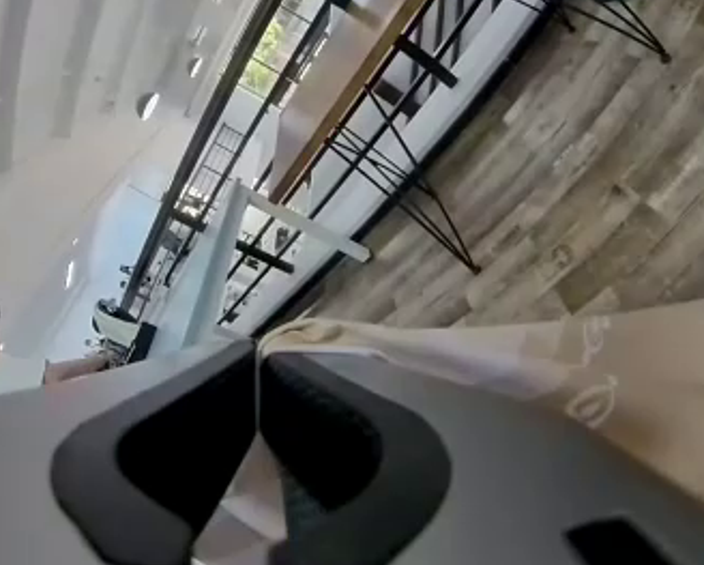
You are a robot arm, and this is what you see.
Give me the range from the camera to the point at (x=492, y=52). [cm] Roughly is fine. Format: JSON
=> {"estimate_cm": 115}
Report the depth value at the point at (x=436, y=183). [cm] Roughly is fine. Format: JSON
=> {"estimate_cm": 139}
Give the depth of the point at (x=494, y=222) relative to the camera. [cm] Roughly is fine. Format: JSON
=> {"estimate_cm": 110}
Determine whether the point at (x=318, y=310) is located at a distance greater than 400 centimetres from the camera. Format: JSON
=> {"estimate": false}
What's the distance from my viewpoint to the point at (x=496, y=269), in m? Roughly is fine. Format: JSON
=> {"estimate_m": 1.06}
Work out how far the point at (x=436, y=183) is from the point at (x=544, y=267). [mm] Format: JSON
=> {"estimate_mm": 620}
